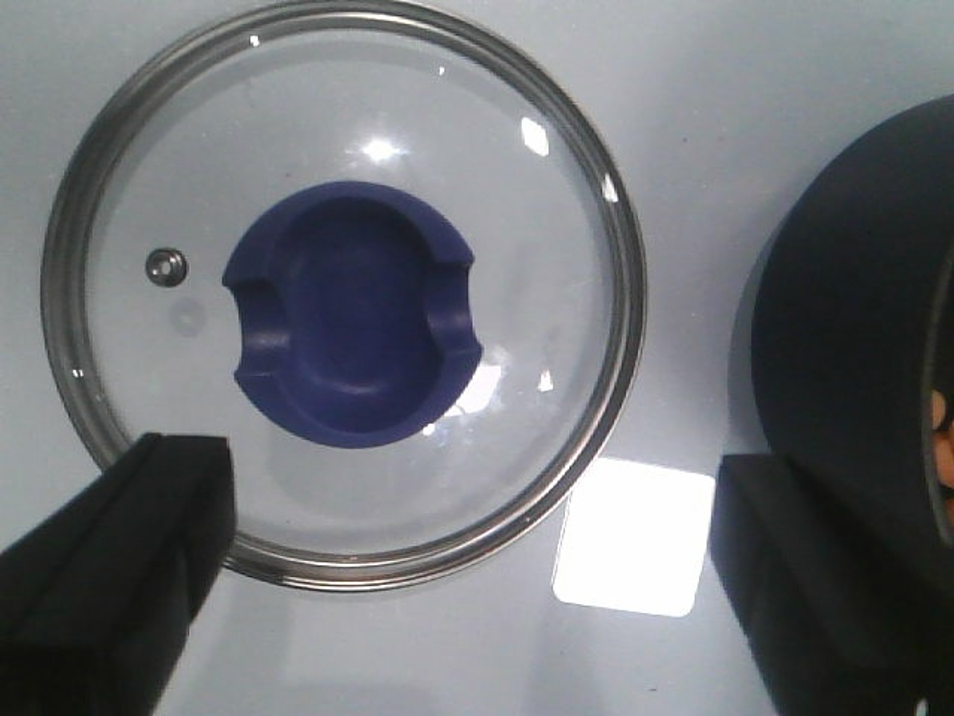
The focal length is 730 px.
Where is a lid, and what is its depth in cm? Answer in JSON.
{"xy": [406, 209], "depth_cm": 16.8}
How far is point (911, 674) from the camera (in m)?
0.07
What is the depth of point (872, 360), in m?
0.17
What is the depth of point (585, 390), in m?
0.24
